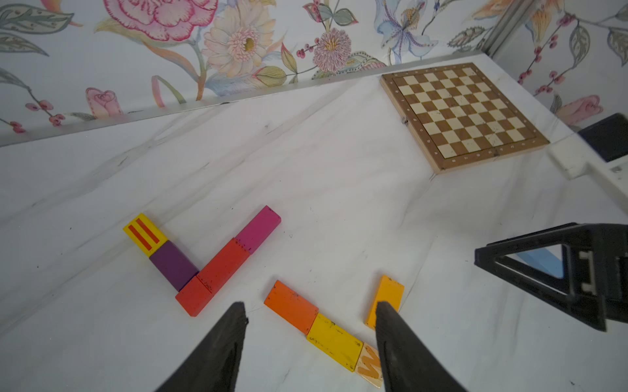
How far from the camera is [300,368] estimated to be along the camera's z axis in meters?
0.24

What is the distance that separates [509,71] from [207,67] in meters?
0.75

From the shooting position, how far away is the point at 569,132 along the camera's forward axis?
1.466 feet

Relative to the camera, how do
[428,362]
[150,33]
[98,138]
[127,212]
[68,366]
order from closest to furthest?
[428,362] → [68,366] → [127,212] → [150,33] → [98,138]

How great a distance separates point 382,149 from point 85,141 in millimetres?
504

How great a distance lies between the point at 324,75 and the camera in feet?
1.68

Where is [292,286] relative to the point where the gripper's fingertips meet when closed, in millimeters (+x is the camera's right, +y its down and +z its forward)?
(-24, 64, 185)

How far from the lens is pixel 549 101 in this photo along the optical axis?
530 mm

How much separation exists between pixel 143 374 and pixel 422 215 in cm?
39.4

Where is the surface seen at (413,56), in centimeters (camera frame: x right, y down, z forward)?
(26.4, -32.5, 56.8)

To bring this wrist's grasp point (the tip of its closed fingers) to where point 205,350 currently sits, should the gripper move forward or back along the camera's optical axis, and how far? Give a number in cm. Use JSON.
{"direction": "back", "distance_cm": 2.8}

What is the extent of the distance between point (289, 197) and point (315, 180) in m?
0.05

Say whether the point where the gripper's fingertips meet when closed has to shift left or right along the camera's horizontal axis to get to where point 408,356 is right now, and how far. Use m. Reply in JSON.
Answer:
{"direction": "right", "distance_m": 0.029}

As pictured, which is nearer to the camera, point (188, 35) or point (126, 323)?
point (126, 323)

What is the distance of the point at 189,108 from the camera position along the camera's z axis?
431mm

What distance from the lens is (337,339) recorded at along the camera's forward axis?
0.800ft

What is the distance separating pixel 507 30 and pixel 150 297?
91.2 cm

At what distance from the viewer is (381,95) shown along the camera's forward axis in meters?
0.46

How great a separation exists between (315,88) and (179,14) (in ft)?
0.83

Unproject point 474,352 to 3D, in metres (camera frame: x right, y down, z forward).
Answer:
(0.194, 0.180, 0.260)

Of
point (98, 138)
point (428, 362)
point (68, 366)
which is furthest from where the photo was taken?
point (98, 138)

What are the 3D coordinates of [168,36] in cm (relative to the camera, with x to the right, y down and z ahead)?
(-23.2, -23.7, 35.8)

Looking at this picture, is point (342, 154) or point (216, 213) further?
point (342, 154)

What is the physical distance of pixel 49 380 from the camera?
0.740ft

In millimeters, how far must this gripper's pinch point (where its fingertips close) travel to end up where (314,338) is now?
180

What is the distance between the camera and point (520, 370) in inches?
10.03

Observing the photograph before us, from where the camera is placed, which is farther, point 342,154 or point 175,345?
point 342,154
